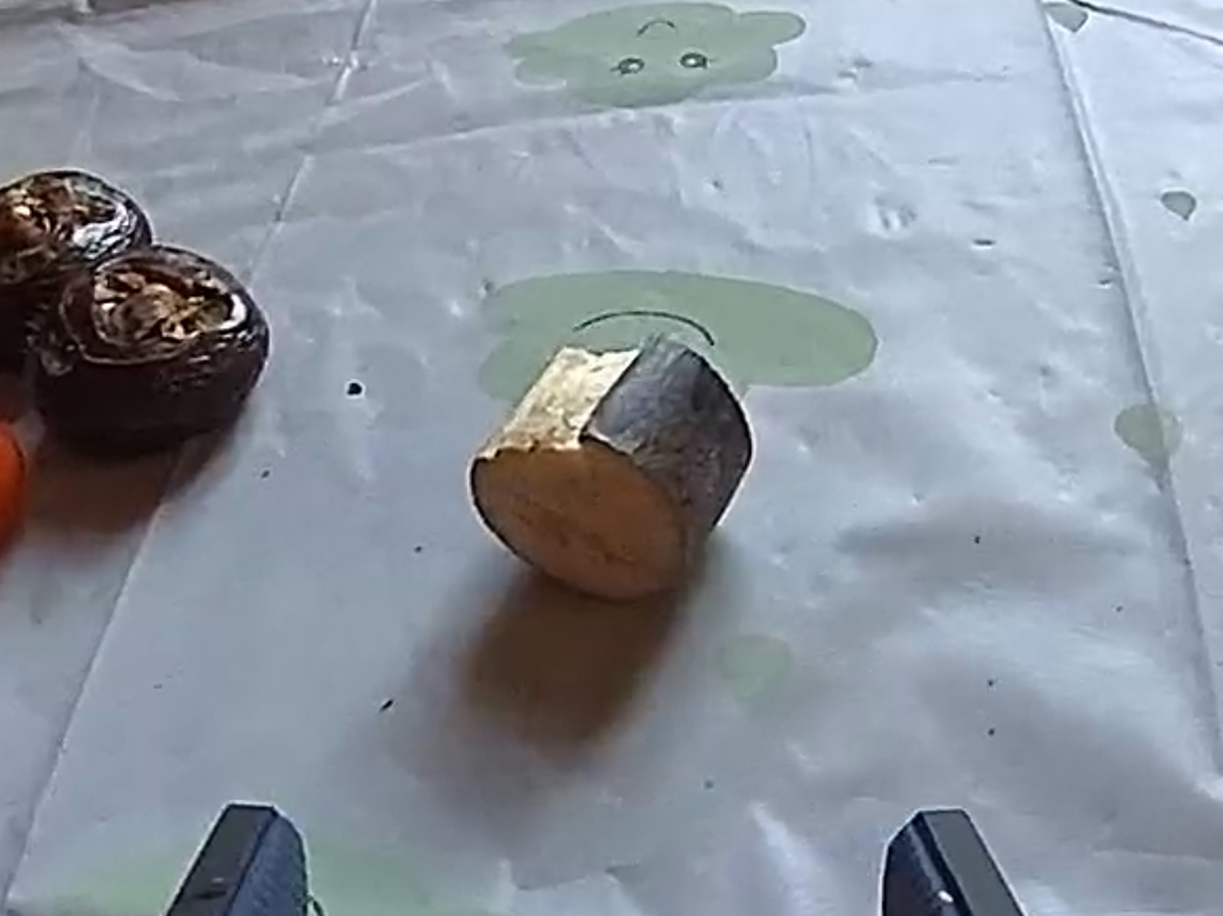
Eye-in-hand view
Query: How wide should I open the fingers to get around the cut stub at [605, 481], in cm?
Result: About 3cm.
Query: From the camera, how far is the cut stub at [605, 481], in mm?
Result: About 172mm.
